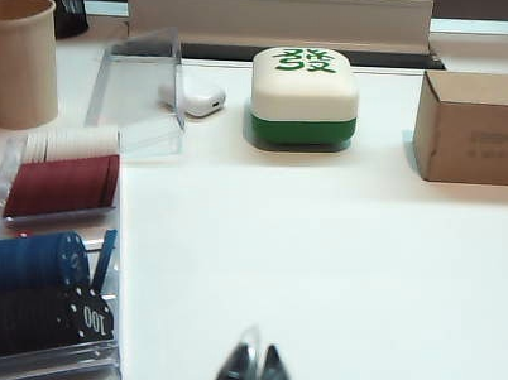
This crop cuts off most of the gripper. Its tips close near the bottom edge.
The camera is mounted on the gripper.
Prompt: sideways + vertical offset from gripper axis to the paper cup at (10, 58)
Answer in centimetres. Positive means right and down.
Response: (-22, 8)

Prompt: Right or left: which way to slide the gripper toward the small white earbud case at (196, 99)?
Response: left

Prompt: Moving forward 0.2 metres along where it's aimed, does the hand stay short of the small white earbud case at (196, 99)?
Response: Yes.

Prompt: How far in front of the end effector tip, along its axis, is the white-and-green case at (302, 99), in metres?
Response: 0.34

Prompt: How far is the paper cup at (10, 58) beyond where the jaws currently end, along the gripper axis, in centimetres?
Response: 35

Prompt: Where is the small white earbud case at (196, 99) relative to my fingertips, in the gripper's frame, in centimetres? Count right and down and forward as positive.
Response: (-9, 13, 39)

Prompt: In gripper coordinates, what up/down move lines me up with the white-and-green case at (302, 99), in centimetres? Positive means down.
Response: 11

